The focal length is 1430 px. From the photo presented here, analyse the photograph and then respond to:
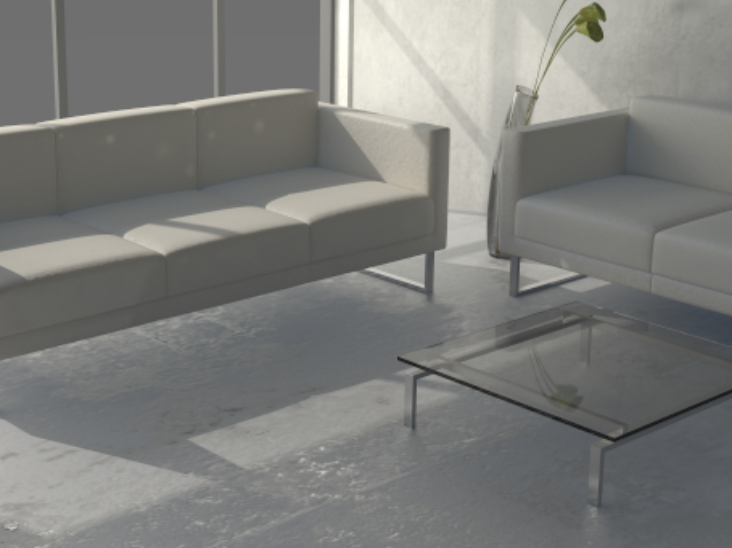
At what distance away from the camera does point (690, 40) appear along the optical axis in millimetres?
5294

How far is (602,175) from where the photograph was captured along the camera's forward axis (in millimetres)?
5249

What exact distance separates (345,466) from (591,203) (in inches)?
62.4

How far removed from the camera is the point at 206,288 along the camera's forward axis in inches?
172

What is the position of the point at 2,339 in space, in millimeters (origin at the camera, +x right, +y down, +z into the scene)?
(-1004, 182, 3908)

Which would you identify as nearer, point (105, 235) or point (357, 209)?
point (105, 235)

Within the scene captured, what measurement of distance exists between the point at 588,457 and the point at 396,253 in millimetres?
1360

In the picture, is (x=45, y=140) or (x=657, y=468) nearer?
(x=657, y=468)

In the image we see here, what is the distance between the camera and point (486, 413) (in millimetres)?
4029

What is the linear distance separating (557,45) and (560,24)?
43 cm

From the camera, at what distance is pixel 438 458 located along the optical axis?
3731mm

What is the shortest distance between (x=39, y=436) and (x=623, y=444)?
5.02 ft

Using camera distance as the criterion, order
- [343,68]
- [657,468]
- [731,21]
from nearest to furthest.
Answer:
[657,468] → [731,21] → [343,68]

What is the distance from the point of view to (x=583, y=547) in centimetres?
328

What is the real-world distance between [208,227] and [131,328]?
18.8 inches

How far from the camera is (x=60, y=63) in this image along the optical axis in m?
6.73

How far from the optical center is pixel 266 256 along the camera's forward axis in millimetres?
4481

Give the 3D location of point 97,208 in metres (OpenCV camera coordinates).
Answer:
(-0.89, -0.22, 4.68)

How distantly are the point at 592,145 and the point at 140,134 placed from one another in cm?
162

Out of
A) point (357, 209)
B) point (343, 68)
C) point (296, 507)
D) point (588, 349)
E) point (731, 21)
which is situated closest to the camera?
point (296, 507)

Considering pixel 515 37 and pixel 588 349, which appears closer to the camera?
pixel 588 349

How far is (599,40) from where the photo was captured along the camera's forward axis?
16.8 ft

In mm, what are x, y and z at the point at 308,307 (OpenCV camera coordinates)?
(-200, 115, 4909)
